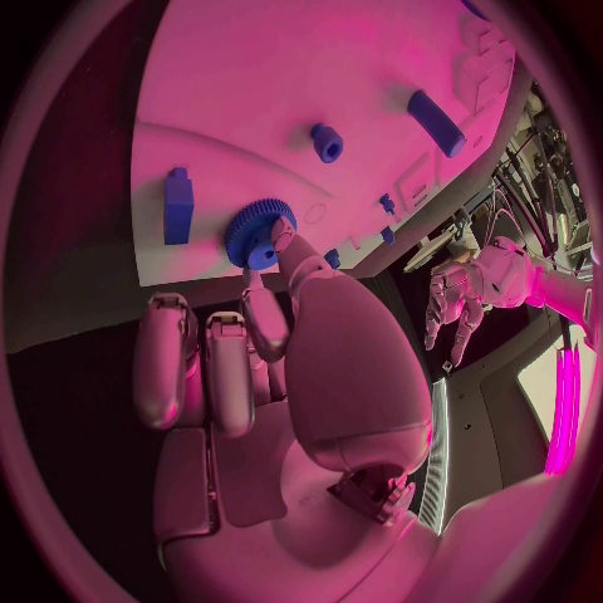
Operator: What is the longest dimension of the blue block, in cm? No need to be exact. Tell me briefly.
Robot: Estimated 3 cm.
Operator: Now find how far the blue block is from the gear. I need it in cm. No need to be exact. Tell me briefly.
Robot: About 6 cm, straight-line.
